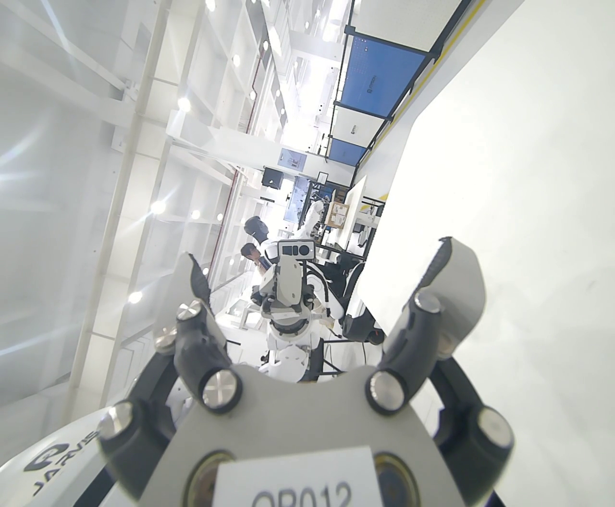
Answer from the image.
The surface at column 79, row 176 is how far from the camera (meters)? 2.451
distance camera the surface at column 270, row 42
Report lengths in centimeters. 428.6
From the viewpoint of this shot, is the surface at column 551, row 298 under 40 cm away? yes
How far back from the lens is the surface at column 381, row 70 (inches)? 107.2
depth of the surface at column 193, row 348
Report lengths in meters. 0.068
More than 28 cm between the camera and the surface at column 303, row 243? yes
